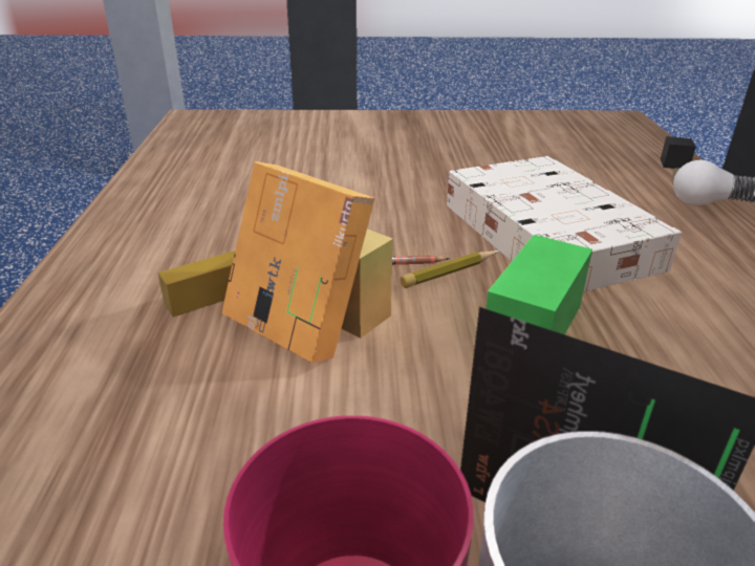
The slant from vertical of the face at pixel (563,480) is 2°.
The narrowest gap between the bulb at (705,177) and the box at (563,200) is 10 cm.
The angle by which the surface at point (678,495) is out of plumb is 2°.
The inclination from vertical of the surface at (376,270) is 0°.
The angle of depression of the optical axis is 32°.
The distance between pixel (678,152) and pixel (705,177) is 12 cm.
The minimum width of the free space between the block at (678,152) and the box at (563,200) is 17 cm.
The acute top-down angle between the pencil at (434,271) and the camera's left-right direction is 32°.
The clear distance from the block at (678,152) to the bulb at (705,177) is 8 cm.
